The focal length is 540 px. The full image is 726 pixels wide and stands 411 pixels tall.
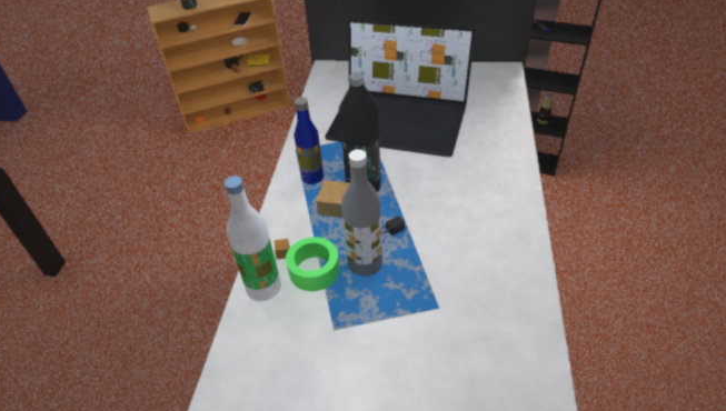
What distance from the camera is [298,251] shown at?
1.15 meters

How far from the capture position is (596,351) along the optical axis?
6.423 ft

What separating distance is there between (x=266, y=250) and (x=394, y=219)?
1.075 feet

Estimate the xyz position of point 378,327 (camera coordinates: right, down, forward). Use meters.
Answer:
(0.030, 0.237, 1.059)

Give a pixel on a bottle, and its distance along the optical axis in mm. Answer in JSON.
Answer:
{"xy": [251, 244], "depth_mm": 993}

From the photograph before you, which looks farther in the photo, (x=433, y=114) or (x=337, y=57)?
(x=337, y=57)

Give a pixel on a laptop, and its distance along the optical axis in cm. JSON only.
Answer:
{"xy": [413, 81], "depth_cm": 156.3}

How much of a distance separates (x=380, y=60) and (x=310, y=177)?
443 millimetres

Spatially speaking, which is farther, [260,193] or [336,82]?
[260,193]

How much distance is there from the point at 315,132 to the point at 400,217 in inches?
11.14

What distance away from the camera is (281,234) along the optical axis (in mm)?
1244

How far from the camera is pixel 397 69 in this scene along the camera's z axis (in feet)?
5.10

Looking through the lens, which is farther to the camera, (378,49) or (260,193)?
(260,193)

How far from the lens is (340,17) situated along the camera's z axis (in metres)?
1.68

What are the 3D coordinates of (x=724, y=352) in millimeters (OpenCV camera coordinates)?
(1243, 508, 1938)

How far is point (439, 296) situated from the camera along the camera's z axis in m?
1.10

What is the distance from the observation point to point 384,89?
1.60 metres

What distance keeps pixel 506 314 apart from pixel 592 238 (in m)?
1.44

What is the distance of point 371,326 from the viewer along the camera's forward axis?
1061 mm
